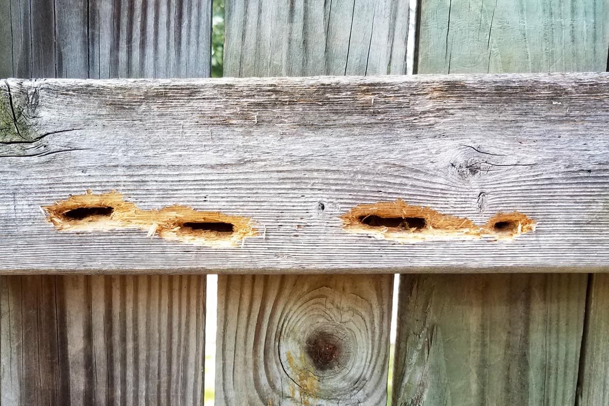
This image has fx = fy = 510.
Operator: Estimate the knot in wood at x=324, y=349's real width, not how big it looks in the image.
Robot: 0.8 inches
Operator: Find the depth of the dark hole in wood at x=393, y=222.
Robot: 10.4 inches
Operator: depth of the knot in wood at x=324, y=349
Robot: 11.6 inches
